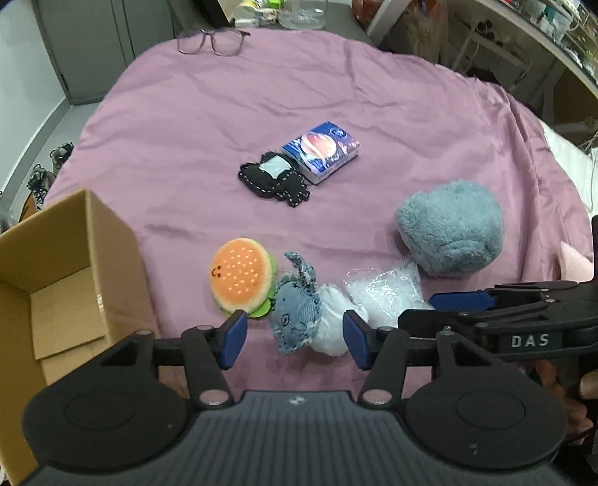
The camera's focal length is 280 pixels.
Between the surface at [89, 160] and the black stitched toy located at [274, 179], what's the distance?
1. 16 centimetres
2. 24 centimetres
2. 24 centimetres
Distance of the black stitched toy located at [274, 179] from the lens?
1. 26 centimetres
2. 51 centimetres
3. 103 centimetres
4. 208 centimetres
1. 26 centimetres
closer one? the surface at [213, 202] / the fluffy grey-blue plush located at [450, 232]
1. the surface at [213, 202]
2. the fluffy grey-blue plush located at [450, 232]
2. the fluffy grey-blue plush located at [450, 232]
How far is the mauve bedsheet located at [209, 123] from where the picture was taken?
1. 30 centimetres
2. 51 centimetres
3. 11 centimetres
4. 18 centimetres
1. 30 centimetres
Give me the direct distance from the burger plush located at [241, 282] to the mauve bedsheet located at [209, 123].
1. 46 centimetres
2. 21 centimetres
2. 21 centimetres
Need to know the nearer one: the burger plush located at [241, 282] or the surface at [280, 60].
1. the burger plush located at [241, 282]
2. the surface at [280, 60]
1. the burger plush located at [241, 282]
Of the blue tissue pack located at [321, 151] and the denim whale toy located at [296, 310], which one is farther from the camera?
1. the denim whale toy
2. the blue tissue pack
2. the blue tissue pack
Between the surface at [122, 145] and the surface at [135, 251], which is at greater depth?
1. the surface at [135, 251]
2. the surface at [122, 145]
2. the surface at [122, 145]
